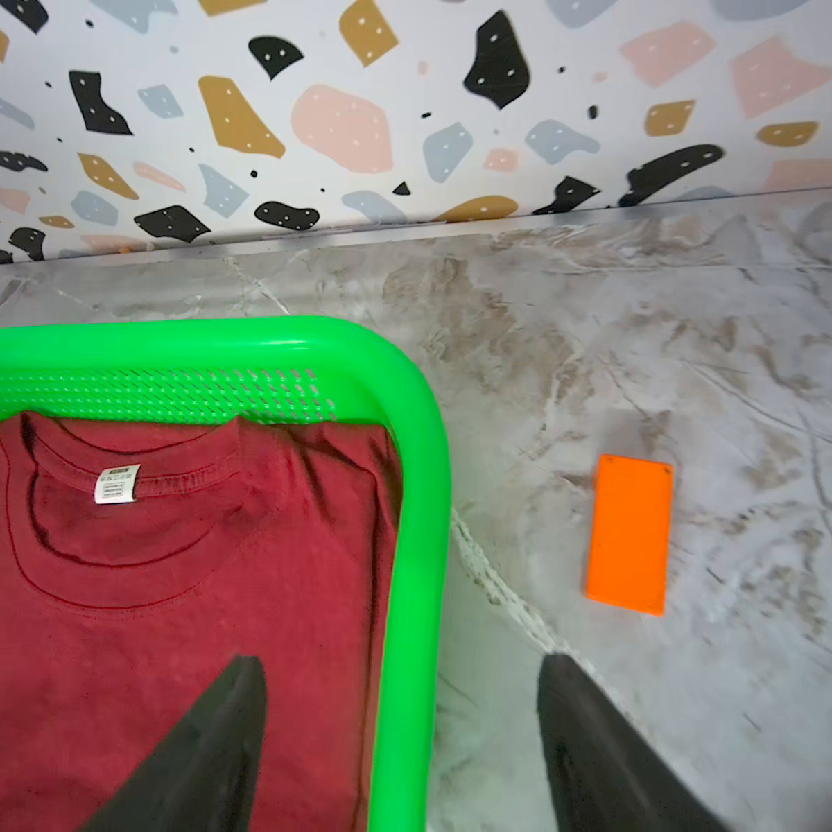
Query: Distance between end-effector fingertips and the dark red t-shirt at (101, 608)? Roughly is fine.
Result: 220mm
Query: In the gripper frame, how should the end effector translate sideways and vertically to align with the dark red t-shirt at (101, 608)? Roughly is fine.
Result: 159mm to the left, 105mm down
